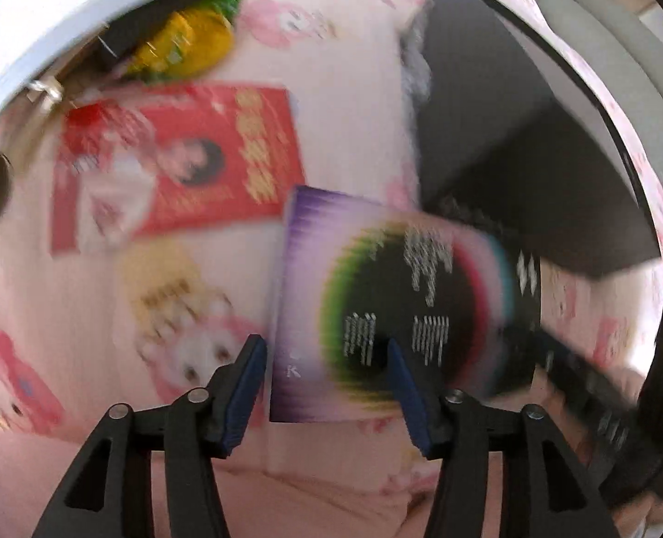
### What depth would a depth sensor at the camera report for the spot at pixel [173, 107]? No need to be exact.
11 cm.

### Give me the range from the camera to the spot at pixel [553, 280]. No need to be exact.
It's about 21 cm away.

### Give me the depth of the spot at pixel [259, 72]. No need to be exact.
The spot at pixel [259, 72] sits about 13 cm away.

### Tell me the distance between the camera and the spot at pixel [329, 417]. No need to be exact.
It's roughly 11 cm from the lens.

